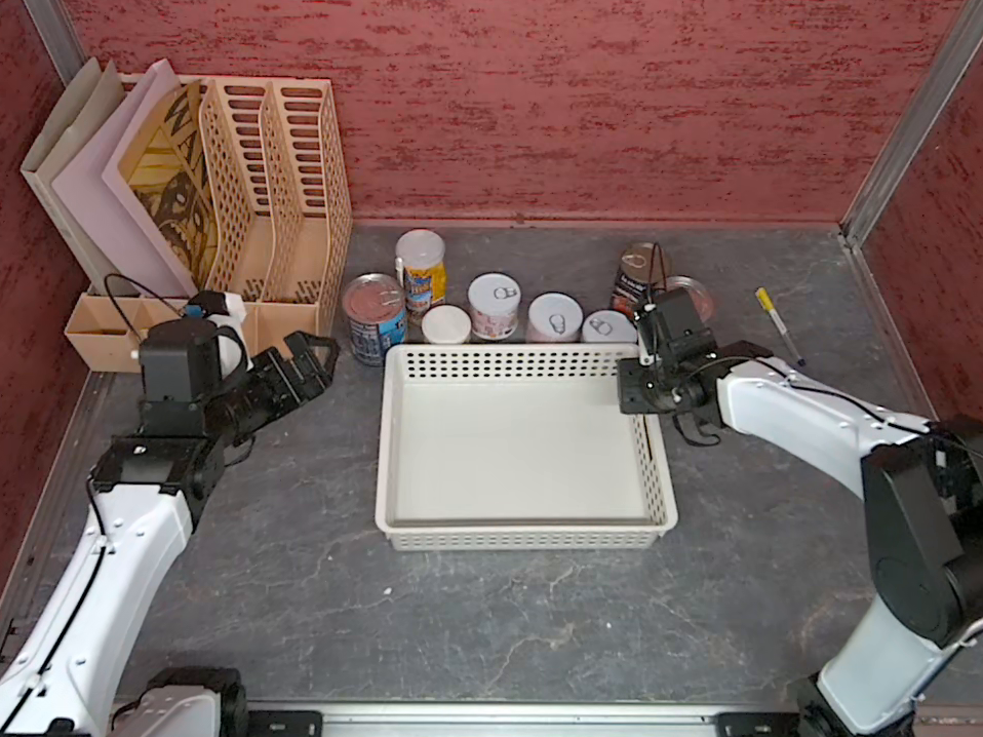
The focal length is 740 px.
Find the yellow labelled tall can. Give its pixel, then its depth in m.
(419, 251), 1.011 m
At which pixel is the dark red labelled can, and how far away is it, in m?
(640, 264), 1.048 m
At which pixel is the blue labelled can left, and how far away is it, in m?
(372, 305), 0.990 m
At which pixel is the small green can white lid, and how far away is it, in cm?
(603, 326), 103.0 cm
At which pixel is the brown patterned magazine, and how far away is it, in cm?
(164, 169), 99.0 cm
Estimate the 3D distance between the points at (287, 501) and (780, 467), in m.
0.633
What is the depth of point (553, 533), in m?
0.853
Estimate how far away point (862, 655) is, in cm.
60.1
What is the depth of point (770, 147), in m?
1.152
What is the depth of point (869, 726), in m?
0.623
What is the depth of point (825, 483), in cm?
94.8
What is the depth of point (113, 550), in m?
0.503
